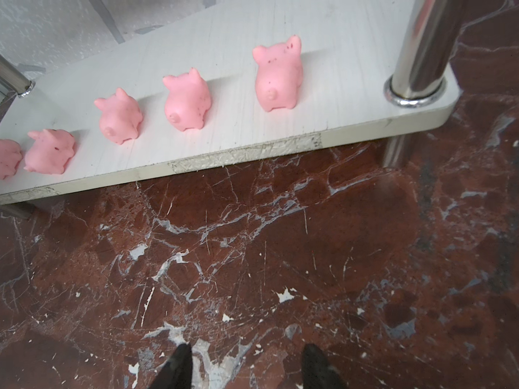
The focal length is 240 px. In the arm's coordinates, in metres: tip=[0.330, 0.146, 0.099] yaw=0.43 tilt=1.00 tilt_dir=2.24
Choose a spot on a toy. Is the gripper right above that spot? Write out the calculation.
Toy: at (0, 157)
Where the gripper would land: (286, 355)
Offset right in the image ≈ -0.271 m
Offset up in the image ≈ 0.177 m
Image right, in the arm's axes = (cos(yaw), sin(yaw)) = (cos(0.43), sin(0.43)) = (0.909, 0.417)
Image up, in the arm's axes = (-sin(yaw), cos(yaw)) = (-0.417, 0.909)
Move = offset right × image right + offset up × image up = -0.271 × (0.909, 0.417) + 0.177 × (-0.417, 0.909) = (-0.320, 0.048) m
New position = tip + move = (0.330, 0.146) + (-0.320, 0.048) = (0.010, 0.194) m
Length of the move = √((-0.320)² + 0.048²) = 0.324 m
Lined up (within 0.02 m)? 0.324 ≥ 0.02, so no
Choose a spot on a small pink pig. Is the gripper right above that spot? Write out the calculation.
Small pink pig: at (280, 70)
Where the gripper would land: (286, 355)
Offset right in the image ≈ 0.028 m, after correcting for the viewing angle (in raw pixels, the point is left of the landing spot)
Offset up in the image ≈ 0.150 m
Image right, in the arm's axes = (cos(yaw), sin(yaw)) = (cos(0.43), sin(0.43)) = (0.909, 0.417)
Image up, in the arm's axes = (-sin(yaw), cos(yaw)) = (-0.417, 0.909)
Move = offset right × image right + offset up × image up = 0.028 × (0.909, 0.417) + 0.150 × (-0.417, 0.909) = (-0.037, 0.148) m
New position = tip + move = (0.330, 0.146) + (-0.037, 0.148) = (0.293, 0.294) m
Length of the move = √((-0.037)² + 0.148²) = 0.153 m
Lined up (within 0.02 m)? 0.153 ≥ 0.02, so no
